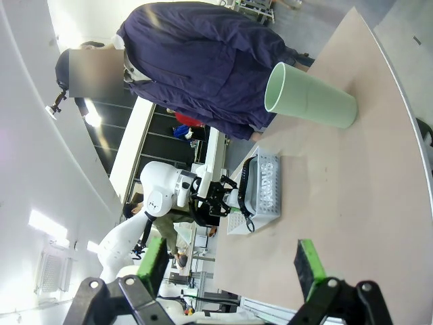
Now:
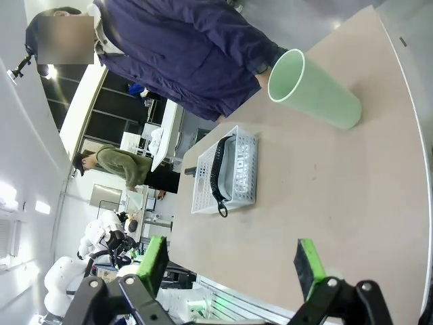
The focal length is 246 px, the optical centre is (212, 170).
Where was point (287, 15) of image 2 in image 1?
[311, 40]
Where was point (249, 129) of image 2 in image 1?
[272, 148]
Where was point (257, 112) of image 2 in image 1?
[278, 132]
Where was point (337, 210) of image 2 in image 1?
[346, 206]
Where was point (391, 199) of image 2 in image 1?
[392, 183]
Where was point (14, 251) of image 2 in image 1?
[65, 286]
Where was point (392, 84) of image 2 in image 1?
[378, 74]
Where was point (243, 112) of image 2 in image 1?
[267, 135]
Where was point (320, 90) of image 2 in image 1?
[306, 93]
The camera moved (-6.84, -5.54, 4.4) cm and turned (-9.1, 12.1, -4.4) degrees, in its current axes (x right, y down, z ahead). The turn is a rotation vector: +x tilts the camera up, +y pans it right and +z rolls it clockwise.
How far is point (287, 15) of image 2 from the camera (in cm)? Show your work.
Match in image 1: (311, 40)
Lens distortion: too large to triangulate
Estimated depth ≈ 193.7 cm
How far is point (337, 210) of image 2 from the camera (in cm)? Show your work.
Match in image 1: (346, 206)
Lens distortion: too large to triangulate
Estimated depth ≈ 37.5 cm
